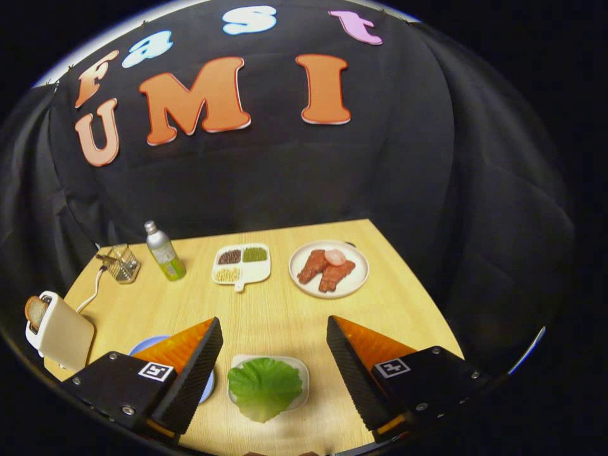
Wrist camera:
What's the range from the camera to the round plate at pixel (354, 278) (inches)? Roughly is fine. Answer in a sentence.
The distance from the camera to the round plate at pixel (354, 278) is 20 in.
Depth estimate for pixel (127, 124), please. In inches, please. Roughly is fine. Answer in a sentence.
Pixel (127, 124) is at a depth of 16 in.
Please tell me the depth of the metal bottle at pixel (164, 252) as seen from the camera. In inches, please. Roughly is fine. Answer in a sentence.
Judging by eye, the metal bottle at pixel (164, 252) is 17 in from the camera.
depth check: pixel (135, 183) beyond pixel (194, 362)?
Yes.
